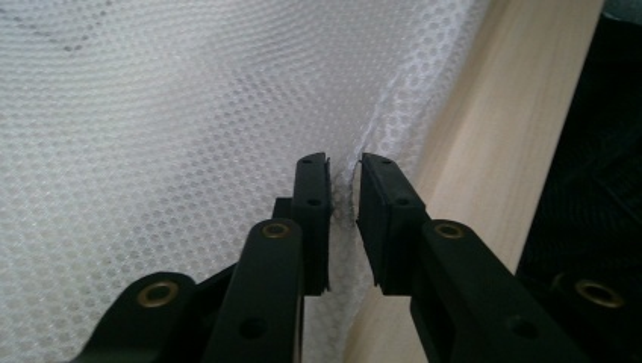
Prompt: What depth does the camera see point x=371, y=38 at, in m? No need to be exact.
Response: 0.14 metres

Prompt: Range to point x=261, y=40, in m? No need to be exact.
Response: 0.15 metres

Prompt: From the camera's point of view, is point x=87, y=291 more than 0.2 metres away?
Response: no

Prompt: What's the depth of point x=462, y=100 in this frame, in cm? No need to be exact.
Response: 15 centimetres

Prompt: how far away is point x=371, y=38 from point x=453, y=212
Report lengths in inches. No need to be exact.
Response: 3 inches

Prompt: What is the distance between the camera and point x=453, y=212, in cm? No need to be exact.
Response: 14 centimetres

